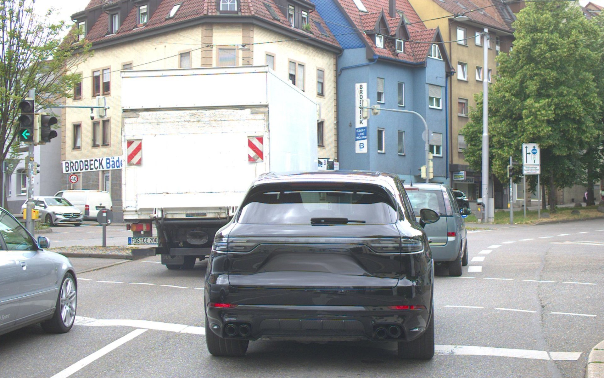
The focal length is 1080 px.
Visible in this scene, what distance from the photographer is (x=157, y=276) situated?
18399 millimetres

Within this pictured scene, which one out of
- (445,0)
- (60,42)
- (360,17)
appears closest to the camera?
(60,42)

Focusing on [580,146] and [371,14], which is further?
[371,14]

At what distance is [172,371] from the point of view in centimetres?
893

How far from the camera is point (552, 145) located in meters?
55.4

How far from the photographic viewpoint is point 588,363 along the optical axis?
9.25 metres

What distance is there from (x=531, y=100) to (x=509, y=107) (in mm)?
1264

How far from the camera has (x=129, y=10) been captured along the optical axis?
6705 cm

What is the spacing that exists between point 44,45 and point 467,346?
3606cm

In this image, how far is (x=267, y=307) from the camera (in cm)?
849

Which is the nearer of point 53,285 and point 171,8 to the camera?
point 53,285

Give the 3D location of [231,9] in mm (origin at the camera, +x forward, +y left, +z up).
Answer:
(60613, 3840, 9820)

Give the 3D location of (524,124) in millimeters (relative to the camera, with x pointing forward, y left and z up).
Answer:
(57254, -11915, 3170)

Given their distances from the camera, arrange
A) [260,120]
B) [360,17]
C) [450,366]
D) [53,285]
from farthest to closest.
[360,17]
[260,120]
[53,285]
[450,366]

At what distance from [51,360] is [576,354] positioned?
466 centimetres

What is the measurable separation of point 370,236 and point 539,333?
3.73 meters

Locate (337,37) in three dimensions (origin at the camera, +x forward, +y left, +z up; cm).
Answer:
(6927, -238, 938)

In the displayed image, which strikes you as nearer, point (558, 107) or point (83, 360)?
point (83, 360)

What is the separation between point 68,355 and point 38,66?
37.0m

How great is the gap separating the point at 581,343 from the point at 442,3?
230ft

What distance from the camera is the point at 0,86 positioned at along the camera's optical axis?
42551 millimetres

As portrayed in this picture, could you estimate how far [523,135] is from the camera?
57062 millimetres

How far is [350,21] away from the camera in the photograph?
7078cm
